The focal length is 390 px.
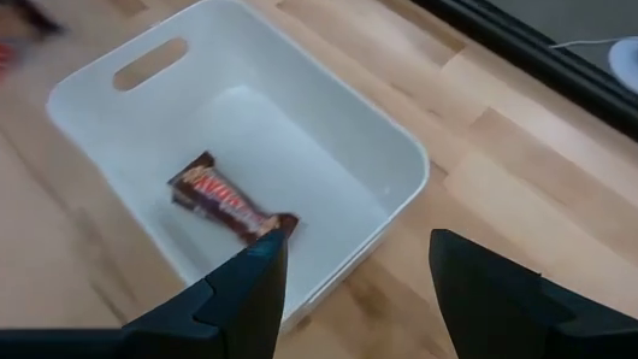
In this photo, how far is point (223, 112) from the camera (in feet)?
1.04

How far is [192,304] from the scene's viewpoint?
0.06 meters

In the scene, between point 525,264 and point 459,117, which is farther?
point 459,117

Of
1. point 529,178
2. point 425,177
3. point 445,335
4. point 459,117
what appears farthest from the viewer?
point 459,117

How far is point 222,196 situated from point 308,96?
0.09 metres

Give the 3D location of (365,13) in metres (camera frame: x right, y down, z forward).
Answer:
(0.044, -0.157, 0.372)

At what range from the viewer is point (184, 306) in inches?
2.51

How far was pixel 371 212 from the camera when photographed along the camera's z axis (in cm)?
27.2

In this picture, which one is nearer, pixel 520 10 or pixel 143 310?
pixel 143 310

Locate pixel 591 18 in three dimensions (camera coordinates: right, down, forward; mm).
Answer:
(1089, -642, 1523)

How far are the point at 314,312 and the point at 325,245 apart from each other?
0.144 feet

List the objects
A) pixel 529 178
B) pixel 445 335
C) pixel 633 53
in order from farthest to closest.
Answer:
pixel 633 53, pixel 529 178, pixel 445 335

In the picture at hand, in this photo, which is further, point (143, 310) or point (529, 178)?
point (529, 178)

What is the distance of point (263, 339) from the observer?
7.9cm

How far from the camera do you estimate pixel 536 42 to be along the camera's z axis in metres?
0.33

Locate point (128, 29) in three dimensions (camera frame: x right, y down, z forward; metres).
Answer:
(-0.177, -0.139, 0.369)

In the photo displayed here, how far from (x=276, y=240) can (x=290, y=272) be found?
6.59 inches

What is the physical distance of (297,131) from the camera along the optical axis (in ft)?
1.00

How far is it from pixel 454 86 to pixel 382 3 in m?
0.12

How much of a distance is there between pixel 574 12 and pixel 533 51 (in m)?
1.59

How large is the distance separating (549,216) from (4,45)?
482 mm

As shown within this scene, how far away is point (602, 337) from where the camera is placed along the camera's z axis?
0.05 metres

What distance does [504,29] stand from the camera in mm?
338
